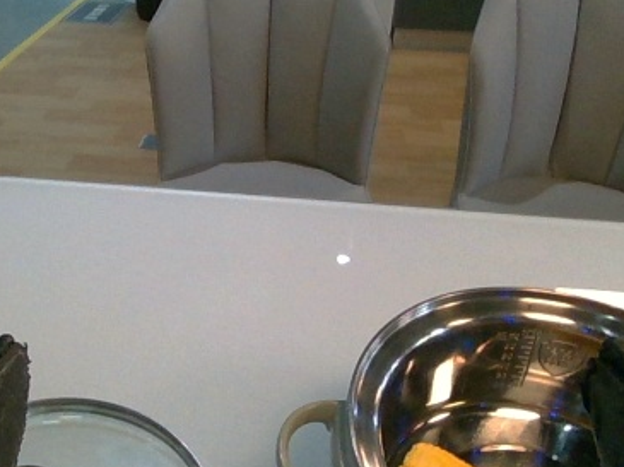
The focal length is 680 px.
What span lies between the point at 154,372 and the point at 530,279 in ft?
1.289

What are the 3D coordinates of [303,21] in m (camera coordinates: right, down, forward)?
(-0.019, -0.422, 1.353)

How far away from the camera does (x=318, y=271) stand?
71.5 cm

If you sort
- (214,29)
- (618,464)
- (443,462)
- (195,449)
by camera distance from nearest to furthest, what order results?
(618,464) < (443,462) < (195,449) < (214,29)

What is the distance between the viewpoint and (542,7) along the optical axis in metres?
1.342

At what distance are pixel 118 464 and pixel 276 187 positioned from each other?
3.284 feet

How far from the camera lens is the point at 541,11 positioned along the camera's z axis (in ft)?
4.407

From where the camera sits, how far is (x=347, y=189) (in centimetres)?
145.3

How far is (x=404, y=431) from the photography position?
0.427m

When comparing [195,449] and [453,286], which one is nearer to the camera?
[195,449]

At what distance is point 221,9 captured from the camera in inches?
52.84

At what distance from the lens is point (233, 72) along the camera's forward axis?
1.415m

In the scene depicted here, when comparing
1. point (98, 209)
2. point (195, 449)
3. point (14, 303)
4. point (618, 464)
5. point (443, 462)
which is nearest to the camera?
point (618, 464)

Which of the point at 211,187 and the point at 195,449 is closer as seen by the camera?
the point at 195,449

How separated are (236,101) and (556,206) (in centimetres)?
69.4

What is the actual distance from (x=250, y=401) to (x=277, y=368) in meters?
0.046

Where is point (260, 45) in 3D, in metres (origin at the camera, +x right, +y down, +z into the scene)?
(-0.108, -0.390, 1.404)

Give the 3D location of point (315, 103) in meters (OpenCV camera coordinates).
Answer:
(0.005, -0.275, 1.451)

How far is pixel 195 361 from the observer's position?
589 mm

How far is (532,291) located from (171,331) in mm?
321

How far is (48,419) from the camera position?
0.507 metres

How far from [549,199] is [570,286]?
0.786 meters

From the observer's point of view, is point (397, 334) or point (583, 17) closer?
point (397, 334)
